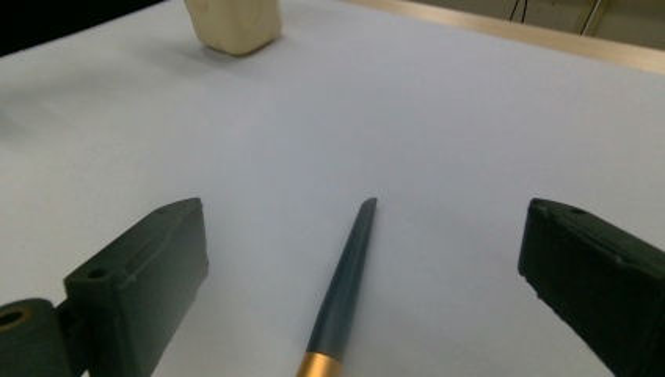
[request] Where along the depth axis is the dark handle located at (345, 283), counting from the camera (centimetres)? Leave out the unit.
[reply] 17.0
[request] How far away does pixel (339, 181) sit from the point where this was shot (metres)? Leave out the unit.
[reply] 0.234
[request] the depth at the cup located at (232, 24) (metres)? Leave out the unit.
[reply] 0.343
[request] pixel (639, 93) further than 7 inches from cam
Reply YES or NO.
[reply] YES
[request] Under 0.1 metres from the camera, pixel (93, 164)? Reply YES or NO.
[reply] NO
